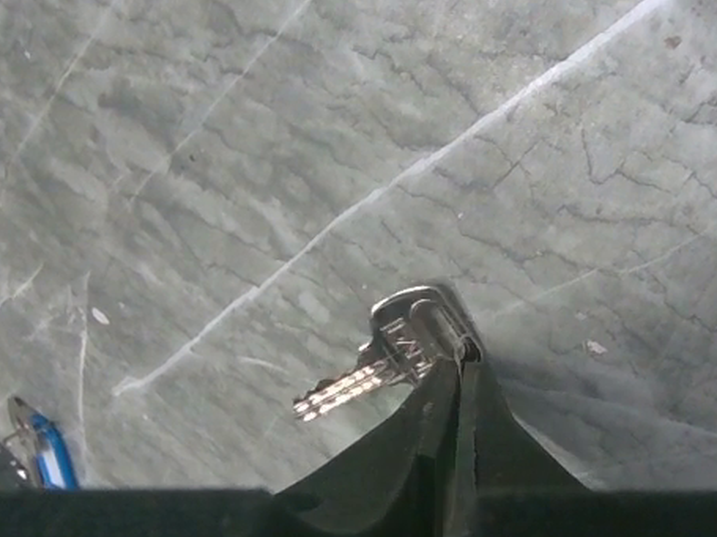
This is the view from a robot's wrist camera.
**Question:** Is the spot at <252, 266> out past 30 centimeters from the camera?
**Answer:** no

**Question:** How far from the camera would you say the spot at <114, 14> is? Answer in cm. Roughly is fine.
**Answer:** 18 centimeters

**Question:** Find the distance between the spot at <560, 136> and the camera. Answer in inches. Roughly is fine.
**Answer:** 5 inches

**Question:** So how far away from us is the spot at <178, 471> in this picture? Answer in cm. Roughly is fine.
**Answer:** 25 centimeters

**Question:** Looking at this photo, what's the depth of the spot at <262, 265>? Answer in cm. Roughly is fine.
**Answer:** 18 centimeters

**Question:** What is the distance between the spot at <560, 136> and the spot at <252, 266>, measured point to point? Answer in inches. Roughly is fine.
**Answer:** 4 inches

